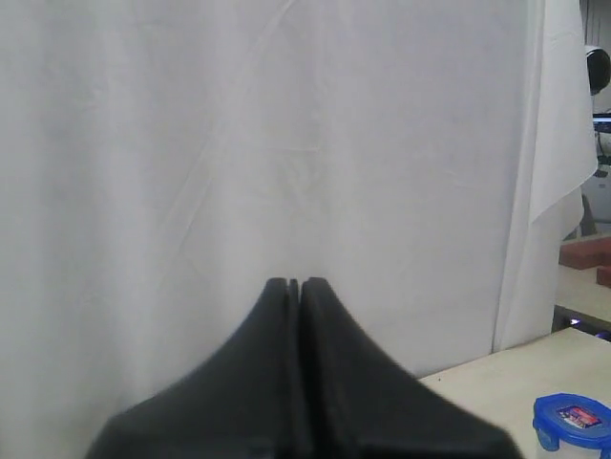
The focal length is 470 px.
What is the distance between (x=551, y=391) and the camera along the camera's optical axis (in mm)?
842

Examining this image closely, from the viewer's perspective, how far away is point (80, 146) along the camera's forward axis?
556 mm

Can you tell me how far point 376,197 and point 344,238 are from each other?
3.43 inches

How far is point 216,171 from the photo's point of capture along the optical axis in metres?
0.636

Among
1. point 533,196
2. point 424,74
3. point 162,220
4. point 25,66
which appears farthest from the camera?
point 533,196

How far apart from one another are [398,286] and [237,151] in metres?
0.386

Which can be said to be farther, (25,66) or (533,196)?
(533,196)

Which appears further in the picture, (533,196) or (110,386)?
(533,196)

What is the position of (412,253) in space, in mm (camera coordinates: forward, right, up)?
(832, 193, -81)

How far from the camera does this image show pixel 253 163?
65.9 centimetres

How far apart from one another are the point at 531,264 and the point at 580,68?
0.390 m

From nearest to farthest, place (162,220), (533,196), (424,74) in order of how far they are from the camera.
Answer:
(162,220) < (424,74) < (533,196)

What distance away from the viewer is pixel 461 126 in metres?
0.824

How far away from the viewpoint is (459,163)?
83.9cm

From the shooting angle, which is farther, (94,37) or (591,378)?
(591,378)

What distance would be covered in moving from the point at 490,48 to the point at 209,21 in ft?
1.626

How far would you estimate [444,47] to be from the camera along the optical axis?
2.531ft

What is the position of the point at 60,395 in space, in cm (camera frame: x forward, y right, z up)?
(59.8, -30.6, -23.5)

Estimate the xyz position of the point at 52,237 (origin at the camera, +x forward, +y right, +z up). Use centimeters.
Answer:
(55.9, -29.6, -3.5)

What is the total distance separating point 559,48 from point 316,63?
472 millimetres

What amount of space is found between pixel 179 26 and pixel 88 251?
0.972ft

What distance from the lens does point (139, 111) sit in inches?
22.74

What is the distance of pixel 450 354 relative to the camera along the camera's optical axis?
92.9 cm
